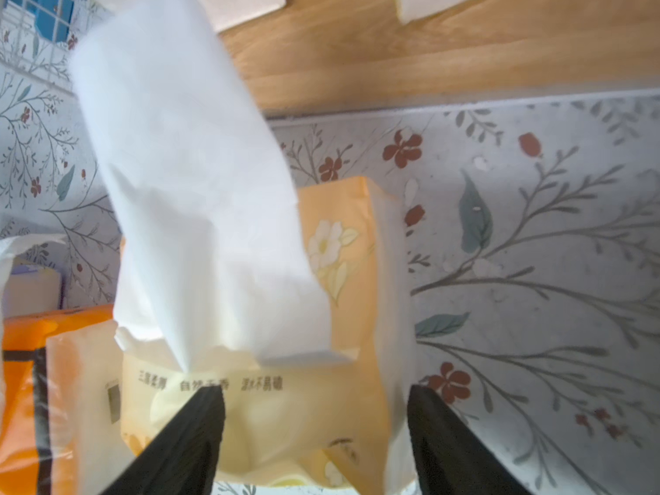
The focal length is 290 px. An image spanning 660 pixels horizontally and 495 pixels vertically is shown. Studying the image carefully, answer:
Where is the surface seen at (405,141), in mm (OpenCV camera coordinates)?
(34, -46, 136)

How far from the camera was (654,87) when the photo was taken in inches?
4.04

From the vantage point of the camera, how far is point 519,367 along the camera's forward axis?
0.118 m

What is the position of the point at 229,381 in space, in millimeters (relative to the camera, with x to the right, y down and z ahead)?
(-31, 38, 89)

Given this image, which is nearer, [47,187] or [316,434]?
[316,434]

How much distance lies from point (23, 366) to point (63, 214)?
17.7cm

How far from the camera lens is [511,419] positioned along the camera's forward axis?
0.118 metres

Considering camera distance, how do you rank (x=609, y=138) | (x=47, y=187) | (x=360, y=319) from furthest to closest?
(x=47, y=187) → (x=609, y=138) → (x=360, y=319)

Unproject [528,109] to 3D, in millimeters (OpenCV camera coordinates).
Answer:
(78, -51, 119)

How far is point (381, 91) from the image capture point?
0.423 ft

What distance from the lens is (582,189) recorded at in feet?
0.369

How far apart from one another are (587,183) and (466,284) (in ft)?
0.177

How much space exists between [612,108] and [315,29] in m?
0.125

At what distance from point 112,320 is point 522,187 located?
0.183 metres

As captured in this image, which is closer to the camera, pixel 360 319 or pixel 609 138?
pixel 360 319

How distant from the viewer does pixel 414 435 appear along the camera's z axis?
9.5cm

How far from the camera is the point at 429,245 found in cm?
13.1

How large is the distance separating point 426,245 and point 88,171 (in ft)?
0.864

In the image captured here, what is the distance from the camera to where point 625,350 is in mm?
107

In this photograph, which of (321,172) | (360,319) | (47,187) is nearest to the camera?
(360,319)

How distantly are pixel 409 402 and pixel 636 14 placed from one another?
0.138 metres

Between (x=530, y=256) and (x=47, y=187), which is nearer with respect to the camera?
(x=530, y=256)

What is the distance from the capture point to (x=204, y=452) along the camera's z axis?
80mm
